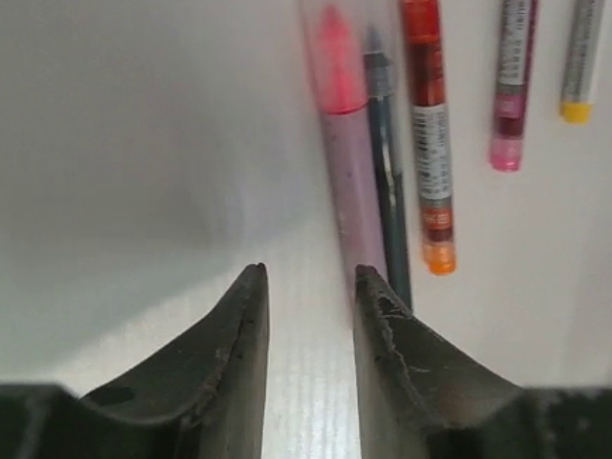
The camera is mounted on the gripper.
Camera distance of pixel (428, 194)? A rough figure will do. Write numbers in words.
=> Nineteen centimetres
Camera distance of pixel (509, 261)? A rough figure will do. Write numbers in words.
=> Twenty-three centimetres
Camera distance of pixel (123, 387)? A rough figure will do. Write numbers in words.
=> Eight centimetres
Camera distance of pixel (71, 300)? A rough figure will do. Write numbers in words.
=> Fourteen centimetres
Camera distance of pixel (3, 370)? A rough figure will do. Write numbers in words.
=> Thirteen centimetres
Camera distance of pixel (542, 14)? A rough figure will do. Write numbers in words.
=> Twenty centimetres
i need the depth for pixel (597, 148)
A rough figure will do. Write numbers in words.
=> Twenty-four centimetres
